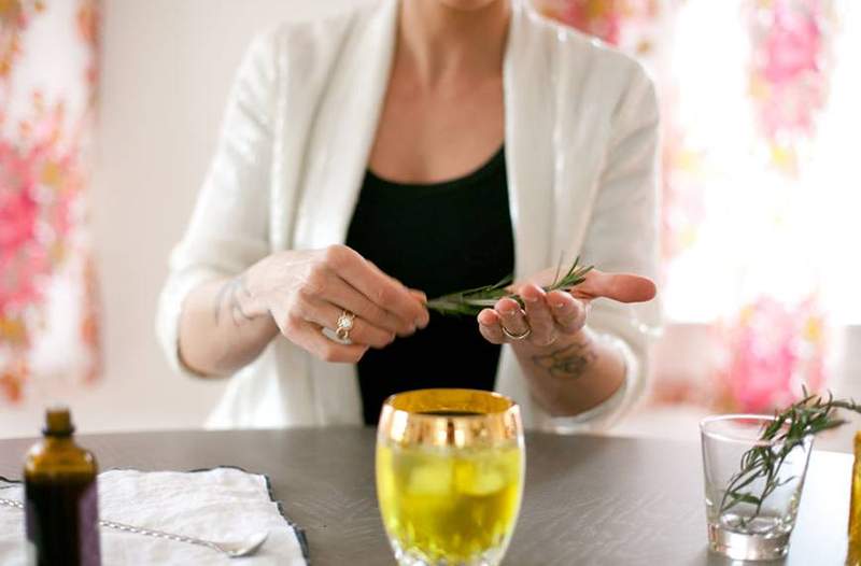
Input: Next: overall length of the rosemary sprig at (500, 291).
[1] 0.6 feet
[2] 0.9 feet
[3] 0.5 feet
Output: 3
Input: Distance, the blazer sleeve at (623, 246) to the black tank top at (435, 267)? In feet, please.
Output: 0.6 feet
